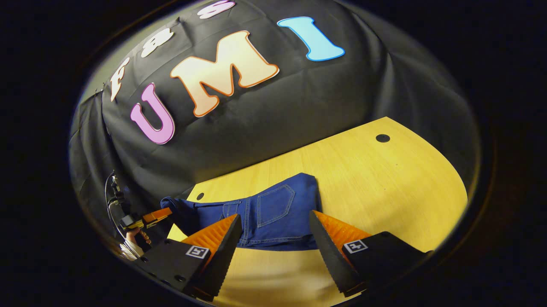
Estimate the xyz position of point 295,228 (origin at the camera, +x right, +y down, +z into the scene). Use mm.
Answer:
(47, 167, 245)

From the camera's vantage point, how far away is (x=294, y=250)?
25.2 cm

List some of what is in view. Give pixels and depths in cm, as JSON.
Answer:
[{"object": "cloth wall", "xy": [299, 97], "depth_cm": 45.3}]

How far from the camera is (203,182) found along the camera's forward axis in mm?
729

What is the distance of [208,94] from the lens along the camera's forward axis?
0.44 m

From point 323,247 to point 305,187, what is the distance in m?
0.25

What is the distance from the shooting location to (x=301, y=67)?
1.253ft

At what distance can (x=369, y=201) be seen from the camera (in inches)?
10.64

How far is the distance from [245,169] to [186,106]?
435 millimetres

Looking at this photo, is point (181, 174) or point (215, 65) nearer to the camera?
point (215, 65)

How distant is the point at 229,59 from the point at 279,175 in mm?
544

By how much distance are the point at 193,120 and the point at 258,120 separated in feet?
0.92

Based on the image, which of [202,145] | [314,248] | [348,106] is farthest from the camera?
[202,145]

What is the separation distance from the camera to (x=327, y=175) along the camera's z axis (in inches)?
16.46

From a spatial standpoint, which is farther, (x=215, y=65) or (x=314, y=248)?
(x=215, y=65)

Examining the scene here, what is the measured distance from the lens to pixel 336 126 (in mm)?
525

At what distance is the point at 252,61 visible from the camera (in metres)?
0.37

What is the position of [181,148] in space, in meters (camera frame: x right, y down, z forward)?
(-0.449, -0.048, 0.565)
